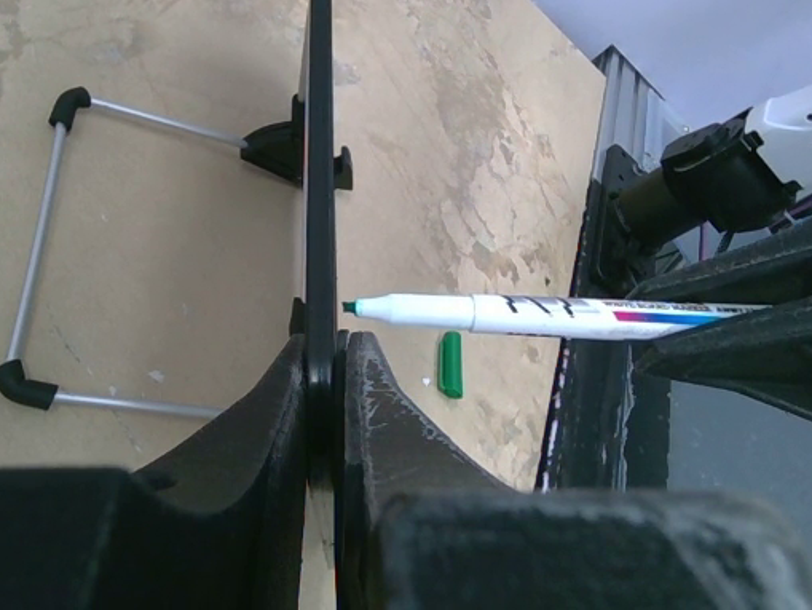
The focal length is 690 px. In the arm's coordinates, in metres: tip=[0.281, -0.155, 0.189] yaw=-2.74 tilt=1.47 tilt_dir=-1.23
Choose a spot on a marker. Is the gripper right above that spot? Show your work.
Marker: pixel (516, 315)
Where the gripper would land: (98, 517)
Gap right in the image ≈ 0.044 m
Gap up in the image ≈ 0.017 m
Image right, in the arm's axes = (cos(yaw), sin(yaw)) = (cos(-2.74), sin(-2.74)) = (-0.920, -0.391)
Image up, in the arm's axes = (-sin(yaw), cos(yaw)) = (0.391, -0.920)
Move = gap right × image right + gap up × image up = 0.044 × (-0.920, -0.391) + 0.017 × (0.391, -0.920) = (-0.034, -0.033) m
Target = tip + move = (0.281, -0.155) + (-0.034, -0.033) = (0.247, -0.188) m
Distance to move = √((-0.034)² + (-0.033)²) = 0.047 m
Lined up (within 0.02 m)? 0.047 ≥ 0.02, so no
